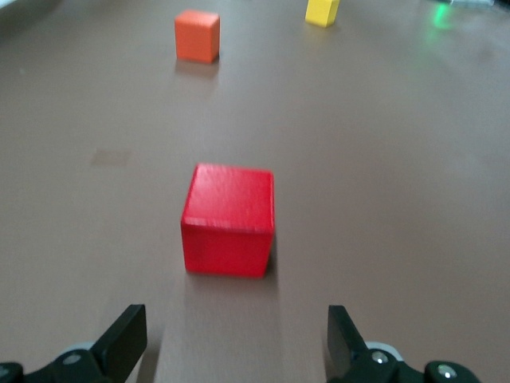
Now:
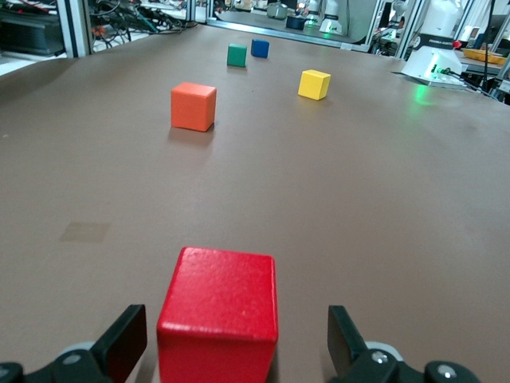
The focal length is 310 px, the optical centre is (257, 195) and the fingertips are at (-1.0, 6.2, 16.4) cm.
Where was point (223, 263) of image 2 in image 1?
[231, 178]
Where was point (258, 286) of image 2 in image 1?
[259, 194]
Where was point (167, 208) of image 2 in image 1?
[180, 137]
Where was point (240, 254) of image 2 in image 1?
[244, 170]
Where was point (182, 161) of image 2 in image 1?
[190, 93]
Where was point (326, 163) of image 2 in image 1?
[330, 94]
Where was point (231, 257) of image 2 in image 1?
[237, 173]
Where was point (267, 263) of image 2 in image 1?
[267, 178]
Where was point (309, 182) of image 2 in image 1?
[312, 112]
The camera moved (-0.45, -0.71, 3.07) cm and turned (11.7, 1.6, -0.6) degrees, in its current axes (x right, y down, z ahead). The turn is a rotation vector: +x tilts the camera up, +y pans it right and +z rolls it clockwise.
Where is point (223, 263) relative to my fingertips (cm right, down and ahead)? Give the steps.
Same point in image 1: (231, 178)
Lens distortion: small
Without the rotation = (231, 178) rotated by (-11.7, -1.6, 0.6) degrees = (222, 241)
Disparity in y = 241 − 263 = -22 px
Pixels from centre = 241 − 195 = 46 px
Depth = (focal length × move down − pixels from centre × move ahead) ÷ disparity = (310 × (-0.71) − 46 × 3.07) ÷ (-22) = (-220.1 − 141.22) ÷ (-22) = -361.32 ÷ (-22) = 16.4 cm
Right of the camera = (x − centre x) × depth ÷ focal length = (223 − 257) × 16.4 ÷ 310 = -1.8 cm
Down from the camera = (y − centre y) × depth ÷ focal length = (263 − 195) × 16.4 ÷ 310 = 3.6 cm
Offset = (right, down, depth) − fingertips = (-1.8, 3.6, 16.4) − (-1.0, 6.2, 16.4) = (-0.8, -2.6, 0.0) cm
Between the fingers? no
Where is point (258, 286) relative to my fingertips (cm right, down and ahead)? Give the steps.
Same point in image 1: (259, 194)
Lens distortion: small
Without the rotation = (259, 194) rotated by (-11.7, -1.6, 0.6) degrees = (250, 258)
Disparity in y = 258 − 286 = -28 px
Pixels from centre = 258 − 195 = 63 px
Depth = (focal length × move down − pixels from centre × move ahead) ÷ disparity = (310 × (-0.71) − 63 × 3.07) ÷ (-28) = (-220.1 − 193.41) ÷ (-28) = -413.51 ÷ (-28) = 14.8 cm
Right of the camera = (x − centre x) × depth ÷ focal length = (258 − 257) × 14.8 ÷ 310 = 0.0 cm
Down from the camera = (y − centre y) × depth ÷ focal length = (286 − 195) × 14.8 ÷ 310 = 4.3 cm
Offset = (right, down, depth) − fingertips = (0.0, 4.3, 14.8) − (-1.0, 6.2, 16.4) = (1.0, -1.9, -1.6) cm
Between the fingers? no
